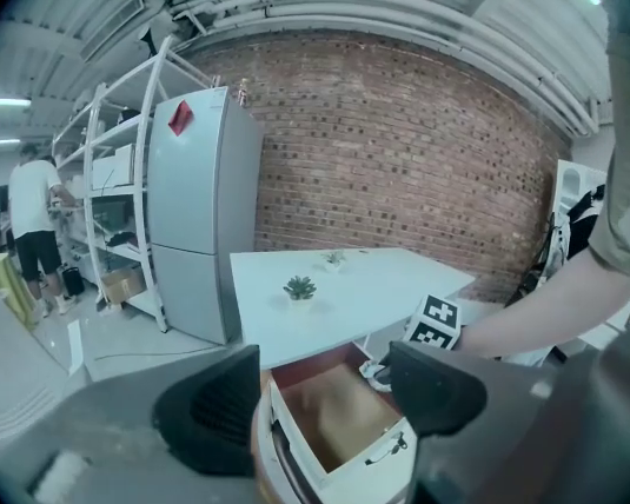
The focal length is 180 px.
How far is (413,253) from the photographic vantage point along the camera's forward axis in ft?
3.869

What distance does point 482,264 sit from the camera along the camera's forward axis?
122.8 centimetres

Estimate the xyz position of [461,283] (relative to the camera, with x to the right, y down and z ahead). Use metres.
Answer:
(0.724, 0.155, 0.724)

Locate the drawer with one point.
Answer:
[367, 468]

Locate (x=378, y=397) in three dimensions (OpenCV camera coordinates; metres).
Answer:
(0.182, 0.424, 0.413)

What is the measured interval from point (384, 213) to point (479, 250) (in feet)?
3.119

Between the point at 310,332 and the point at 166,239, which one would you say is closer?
the point at 310,332

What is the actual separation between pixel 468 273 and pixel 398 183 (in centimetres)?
102.7

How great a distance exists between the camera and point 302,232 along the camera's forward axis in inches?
53.86

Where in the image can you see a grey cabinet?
(199, 207)

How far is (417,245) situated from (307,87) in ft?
4.844

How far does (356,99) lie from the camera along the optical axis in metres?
1.035

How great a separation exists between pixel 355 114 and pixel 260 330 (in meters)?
1.415

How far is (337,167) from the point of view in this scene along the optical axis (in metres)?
1.200

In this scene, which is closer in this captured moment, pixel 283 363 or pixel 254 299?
pixel 283 363

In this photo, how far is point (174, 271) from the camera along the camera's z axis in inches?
36.04

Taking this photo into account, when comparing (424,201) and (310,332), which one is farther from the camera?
(424,201)

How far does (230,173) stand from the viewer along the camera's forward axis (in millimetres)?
876

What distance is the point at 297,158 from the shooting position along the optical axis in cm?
121.6
